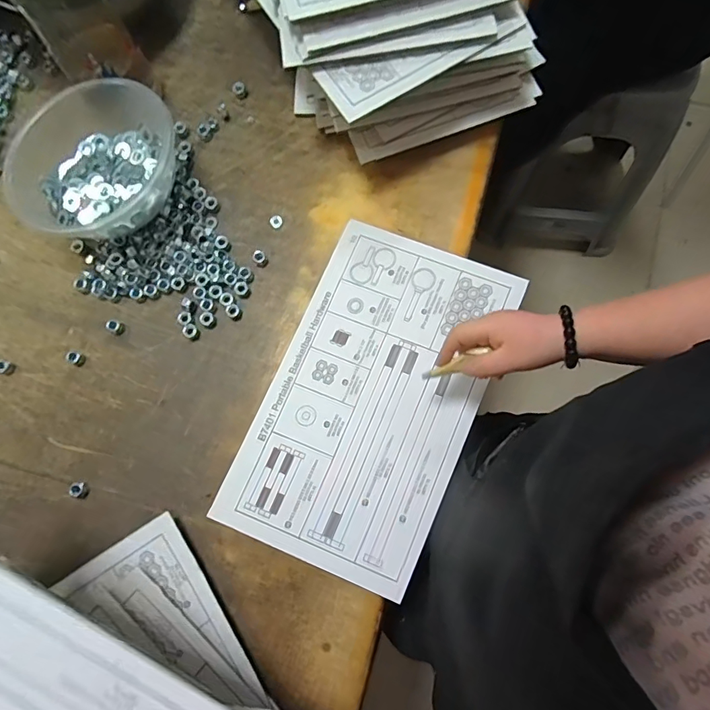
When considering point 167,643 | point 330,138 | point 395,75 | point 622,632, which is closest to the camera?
point 622,632

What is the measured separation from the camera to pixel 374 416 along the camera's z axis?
19.63 inches

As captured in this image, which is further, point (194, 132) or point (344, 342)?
point (194, 132)

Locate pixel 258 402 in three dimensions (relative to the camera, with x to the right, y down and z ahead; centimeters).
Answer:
(-10.7, 5.8, 51.8)

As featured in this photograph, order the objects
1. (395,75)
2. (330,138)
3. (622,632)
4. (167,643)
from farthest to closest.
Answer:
(330,138) > (395,75) > (167,643) > (622,632)

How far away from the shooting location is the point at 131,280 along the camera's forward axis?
562 mm

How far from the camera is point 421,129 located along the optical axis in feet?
1.887

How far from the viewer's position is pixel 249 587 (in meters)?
0.468

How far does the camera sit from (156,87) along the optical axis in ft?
2.121

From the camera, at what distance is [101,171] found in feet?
1.935

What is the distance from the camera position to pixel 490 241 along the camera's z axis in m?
1.318

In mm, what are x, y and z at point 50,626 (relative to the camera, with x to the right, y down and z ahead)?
(-194, 175, 285)

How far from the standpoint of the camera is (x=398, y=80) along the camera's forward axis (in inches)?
19.95

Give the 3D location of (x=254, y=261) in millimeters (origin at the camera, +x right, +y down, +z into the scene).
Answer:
(-117, -107, 564)

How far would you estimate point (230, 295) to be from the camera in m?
0.554

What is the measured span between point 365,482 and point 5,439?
16.59 inches

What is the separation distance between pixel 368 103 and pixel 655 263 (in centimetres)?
125.5

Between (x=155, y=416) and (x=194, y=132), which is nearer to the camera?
(x=155, y=416)

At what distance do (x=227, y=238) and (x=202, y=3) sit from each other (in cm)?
36.8

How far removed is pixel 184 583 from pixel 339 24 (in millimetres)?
598

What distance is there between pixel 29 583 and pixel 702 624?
367mm

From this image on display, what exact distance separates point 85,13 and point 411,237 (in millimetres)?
435
